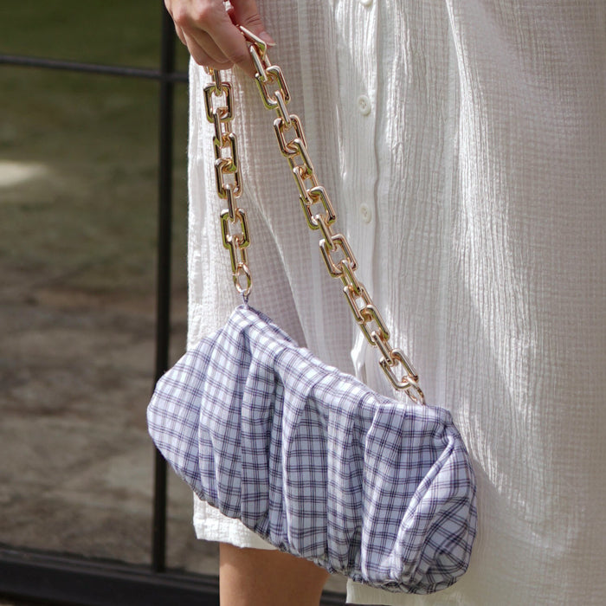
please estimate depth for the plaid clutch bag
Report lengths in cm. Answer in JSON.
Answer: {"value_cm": 140}
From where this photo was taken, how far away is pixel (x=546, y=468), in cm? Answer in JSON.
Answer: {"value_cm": 135}
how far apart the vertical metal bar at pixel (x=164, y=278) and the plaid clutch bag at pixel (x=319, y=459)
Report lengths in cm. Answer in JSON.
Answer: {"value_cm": 78}
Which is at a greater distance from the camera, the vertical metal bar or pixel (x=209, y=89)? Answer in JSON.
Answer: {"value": "vertical metal bar"}
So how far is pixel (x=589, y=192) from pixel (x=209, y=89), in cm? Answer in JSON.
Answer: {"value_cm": 32}
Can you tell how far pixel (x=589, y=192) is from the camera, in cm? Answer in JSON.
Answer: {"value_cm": 131}
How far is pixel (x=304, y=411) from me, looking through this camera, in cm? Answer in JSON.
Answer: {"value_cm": 139}
